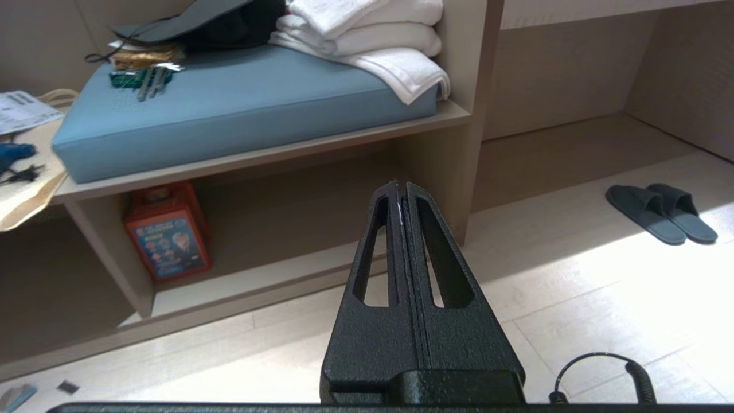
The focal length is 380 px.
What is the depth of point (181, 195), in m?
0.876
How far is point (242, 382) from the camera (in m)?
0.792
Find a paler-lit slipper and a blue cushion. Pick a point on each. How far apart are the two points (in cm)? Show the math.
Paler-lit slipper: at (679, 208), depth ≈ 116.4 cm
Blue cushion: at (258, 98), depth ≈ 69.2 cm
Gap in the image plane ≈ 119.7 cm
Depth gap = 116.4 − 69.2 = 47.2 cm
Distance = √(gap in the image plane² + depth gap²) = √(119.7² + 47.2²) = 128.7 cm
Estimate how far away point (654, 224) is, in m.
1.122
